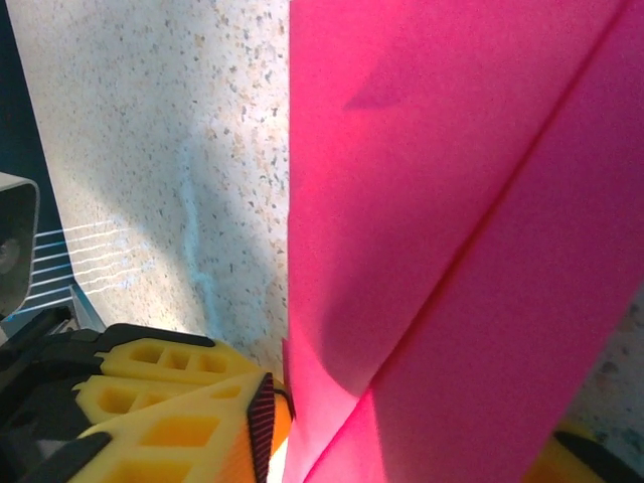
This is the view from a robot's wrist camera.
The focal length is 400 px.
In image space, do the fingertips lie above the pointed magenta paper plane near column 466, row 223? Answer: No
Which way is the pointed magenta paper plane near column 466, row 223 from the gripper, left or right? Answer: Right
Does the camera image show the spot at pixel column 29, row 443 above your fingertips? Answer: No
